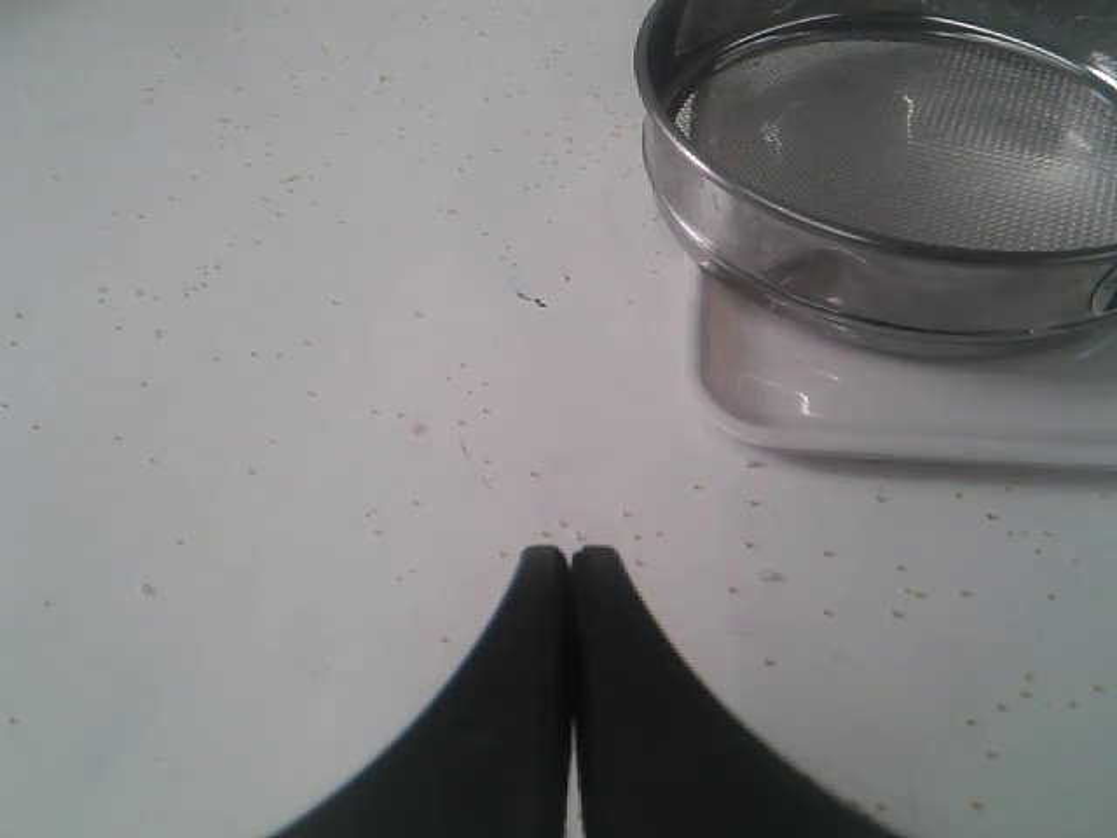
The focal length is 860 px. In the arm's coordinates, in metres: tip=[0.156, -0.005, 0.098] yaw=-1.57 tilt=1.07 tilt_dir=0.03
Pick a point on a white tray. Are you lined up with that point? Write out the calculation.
White tray: at (786, 388)
Spot straight below the gripper: (585, 825)
Gap right in the picture: about 0.068 m
Gap up in the picture: about 0.129 m
Picture right, in the arm's axes = (cos(yaw), sin(yaw)) = (cos(-1.57), sin(-1.57)) = (0.001, -1.000)
Picture up, in the arm's axes = (-sin(yaw), cos(yaw)) = (1.000, 0.001)
Move = gap right * picture right + gap up * picture up = 0.068 * (0.001, -1.000) + 0.129 * (1.000, 0.001) = (0.129, -0.068) m
Goal = tip + move = (0.156, -0.005) + (0.129, -0.068) = (0.285, -0.073) m
Length of the move = sqrt(0.129^2 + (-0.068)^2) = 0.146 m
Lined up (within 0.02 m)? 0.146 >= 0.02, so no
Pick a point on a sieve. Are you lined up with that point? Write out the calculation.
Sieve: at (894, 166)
Spot straight below the gripper: (585, 825)
Gap right in the picture: about 0.122 m
Gap up in the picture: about 0.224 m
Picture right, in the arm's axes = (cos(yaw), sin(yaw)) = (cos(-1.57), sin(-1.57)) = (0.001, -1.000)
Picture up, in the arm's axes = (-sin(yaw), cos(yaw)) = (1.000, 0.001)
Move = gap right * picture right + gap up * picture up = 0.122 * (0.001, -1.000) + 0.224 * (1.000, 0.001) = (0.224, -0.122) m
Goal = tip + move = (0.156, -0.005) + (0.224, -0.122) = (0.380, -0.127) m
Length of the move = sqrt(0.224^2 + (-0.122)^2) = 0.255 m
Lined up (within 0.02 m)? 0.255 >= 0.02, so no
